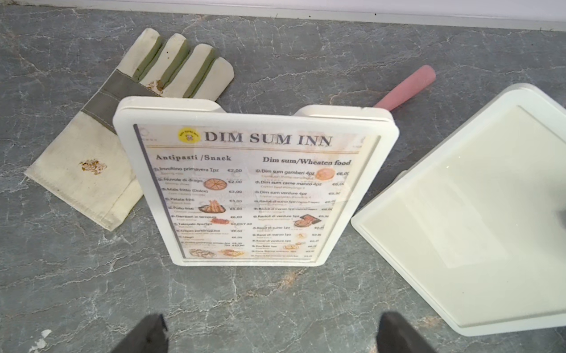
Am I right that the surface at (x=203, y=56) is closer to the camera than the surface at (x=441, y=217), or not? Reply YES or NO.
NO
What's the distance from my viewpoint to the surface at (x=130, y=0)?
approximately 0.44 m
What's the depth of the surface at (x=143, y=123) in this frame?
approximately 0.17 m
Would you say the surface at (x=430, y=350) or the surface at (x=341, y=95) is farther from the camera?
the surface at (x=341, y=95)
